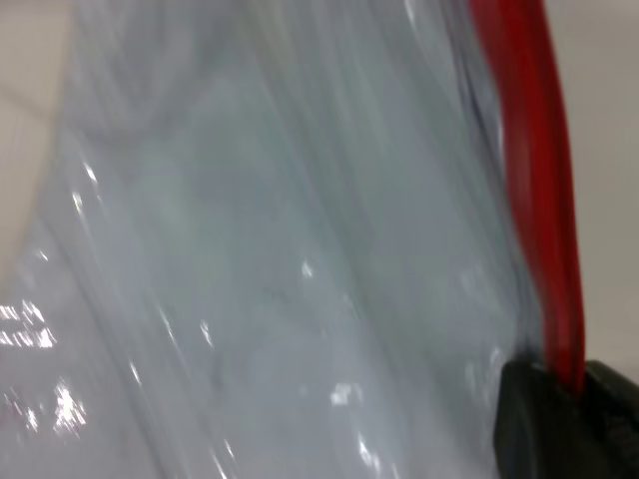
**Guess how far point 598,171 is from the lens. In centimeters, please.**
I'd estimate 21.8 centimeters.

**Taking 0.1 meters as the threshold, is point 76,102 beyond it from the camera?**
Yes.

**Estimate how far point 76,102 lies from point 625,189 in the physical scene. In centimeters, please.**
It's about 22.7 centimeters.

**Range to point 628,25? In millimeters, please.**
Somewhere near 230 millimeters.

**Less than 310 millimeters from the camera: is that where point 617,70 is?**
Yes.

